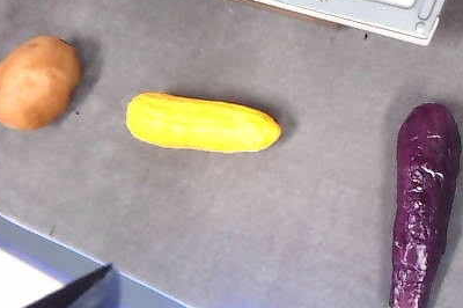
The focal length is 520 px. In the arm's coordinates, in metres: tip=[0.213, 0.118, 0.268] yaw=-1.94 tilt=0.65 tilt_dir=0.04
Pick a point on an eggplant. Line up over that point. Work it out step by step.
Eggplant: at (430, 146)
Going straight down, the gripper lands at: (402, 288)
Gap right in the image ≈ 0.022 m
Gap up in the image ≈ 0.092 m
Image right, in the arm's axes = (cos(yaw), sin(yaw)) = (cos(-1.94), sin(-1.94)) = (-0.361, -0.933)
Image up, in the arm's axes = (-sin(yaw), cos(yaw)) = (0.933, -0.361)
Move = gap right · image right + gap up · image up = 0.022 · (-0.361, -0.933) + 0.092 · (0.933, -0.361) = (0.078, -0.054) m
Goal = tip + move = (0.213, 0.118) + (0.078, -0.054) = (0.291, 0.064) m
Distance to move = √(0.078² + (-0.054)²) = 0.095 m
Lined up to begin with (within 0.02 m)? 0.095 ≥ 0.02, so no
